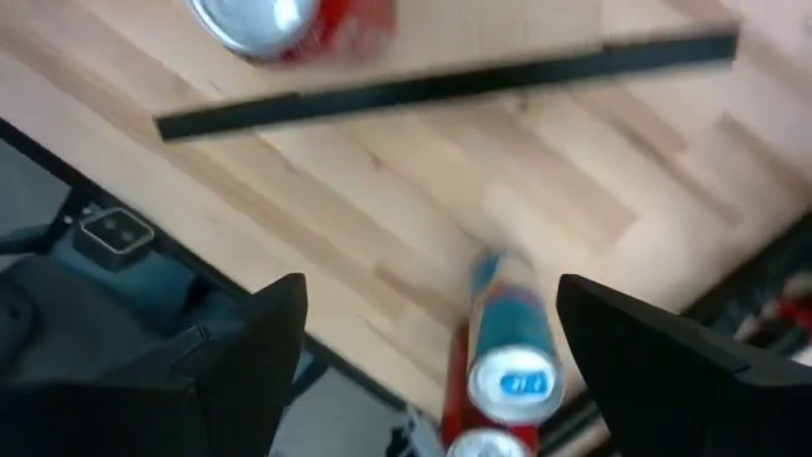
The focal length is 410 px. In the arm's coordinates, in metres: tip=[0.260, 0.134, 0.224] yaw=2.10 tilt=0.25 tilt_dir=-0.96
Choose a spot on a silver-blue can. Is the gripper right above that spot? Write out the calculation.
Silver-blue can: pixel (515, 362)
Spot straight below the gripper: (491, 142)
Offset right in the image ≈ 0.028 m
Offset up in the image ≈ -0.095 m
Image right, in the arm's axes = (cos(yaw), sin(yaw)) = (cos(2.10), sin(2.10)) = (-0.505, 0.863)
Image up, in the arm's axes = (-sin(yaw), cos(yaw)) = (-0.863, -0.505)
Move = offset right × image right + offset up × image up = 0.028 × (-0.505, 0.863) + (-0.095) × (-0.863, -0.505) = (0.068, 0.072) m
Goal = tip + move = (0.260, 0.134) + (0.068, 0.072) = (0.328, 0.206) m
Distance to move = √(0.068² + 0.072²) = 0.099 m
Lined up (within 0.02 m)? 0.099 ≥ 0.02, so no
